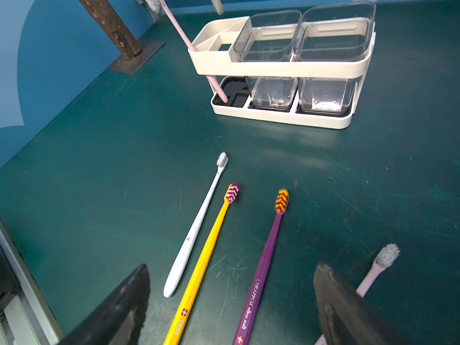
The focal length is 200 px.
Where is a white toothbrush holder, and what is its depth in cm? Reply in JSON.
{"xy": [281, 68], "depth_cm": 24.8}
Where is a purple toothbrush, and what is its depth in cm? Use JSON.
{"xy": [265, 265], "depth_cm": 21.6}
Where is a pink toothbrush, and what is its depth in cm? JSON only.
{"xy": [190, 46], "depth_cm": 27.5}
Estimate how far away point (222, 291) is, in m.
0.22
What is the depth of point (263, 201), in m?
0.26
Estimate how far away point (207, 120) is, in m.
0.37
